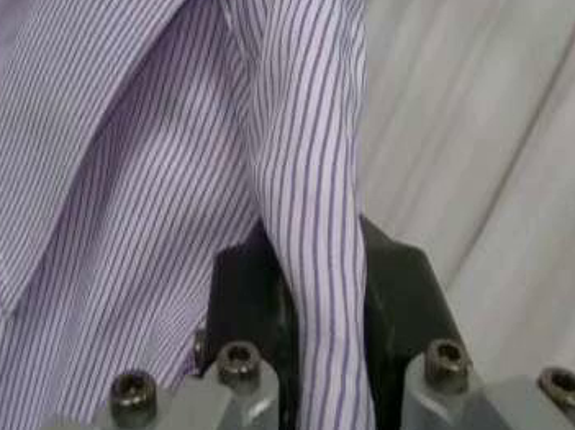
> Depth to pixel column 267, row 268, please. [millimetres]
112 mm
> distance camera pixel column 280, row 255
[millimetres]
108 mm
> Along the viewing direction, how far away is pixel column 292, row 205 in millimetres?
108 mm
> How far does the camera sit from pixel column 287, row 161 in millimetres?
109 mm
